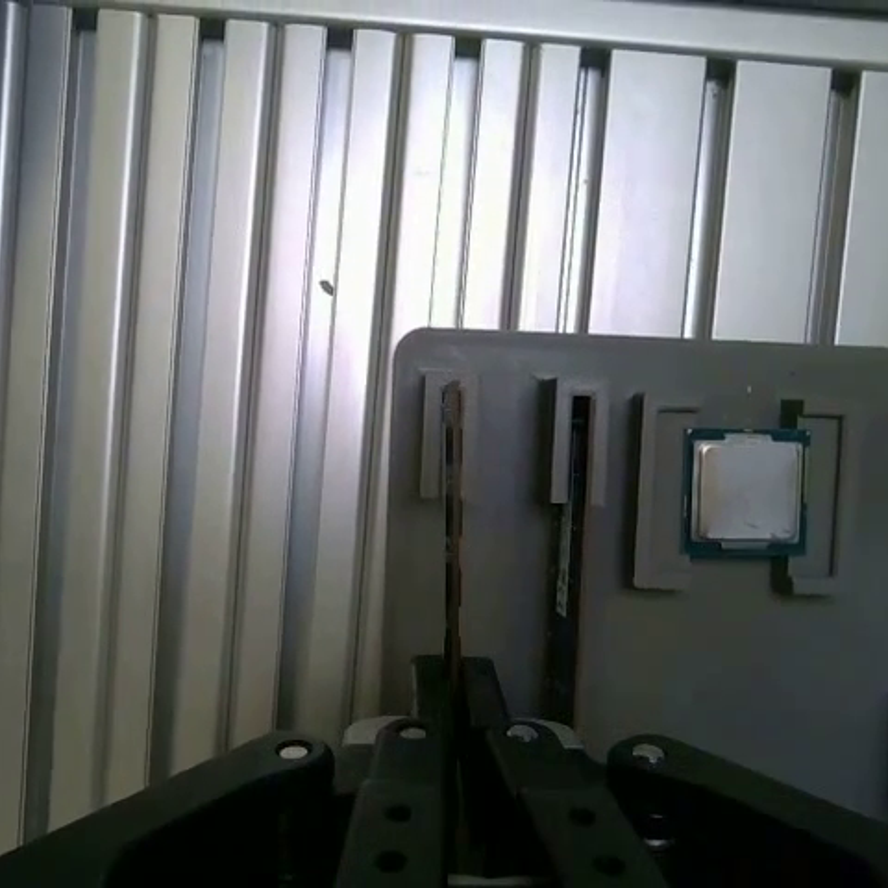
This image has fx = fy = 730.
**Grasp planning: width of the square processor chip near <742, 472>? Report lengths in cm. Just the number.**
4

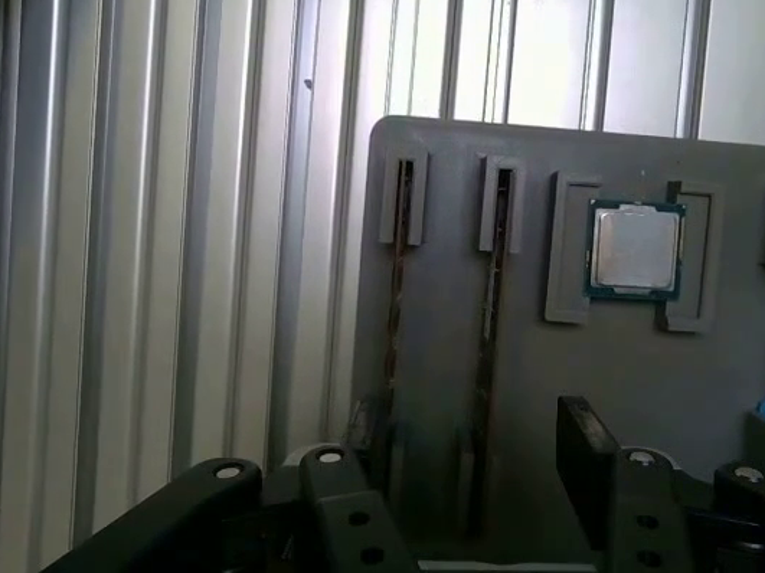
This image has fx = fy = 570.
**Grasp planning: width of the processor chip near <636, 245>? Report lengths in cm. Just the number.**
3

